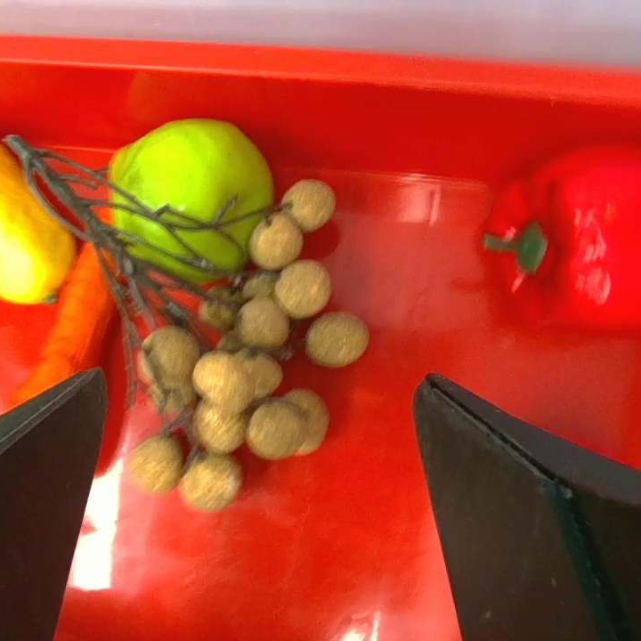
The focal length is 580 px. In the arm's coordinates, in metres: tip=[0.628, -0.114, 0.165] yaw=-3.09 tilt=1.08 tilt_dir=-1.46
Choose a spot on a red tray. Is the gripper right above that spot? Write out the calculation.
Red tray: at (231, 60)
Going straight down, the gripper lands at: (285, 403)
Error right in the image ≈ -0.015 m
Error up in the image ≈ 0.132 m
Image right, in the arm's axes = (cos(yaw), sin(yaw)) = (cos(-3.09), sin(-3.09)) = (-0.999, -0.052)
Image up, in the arm's axes = (-sin(yaw), cos(yaw)) = (0.052, -0.999)
Move = error right × image right + error up × image up = -0.015 × (-0.999, -0.052) + 0.132 × (0.052, -0.999) = (0.022, -0.131) m
Goal = tip + move = (0.628, -0.114) + (0.022, -0.131) = (0.650, -0.245) m
Distance to move = √(0.022² + (-0.131)²) = 0.133 m
Lined up (within 0.02 m)? 0.133 ≥ 0.02, so no
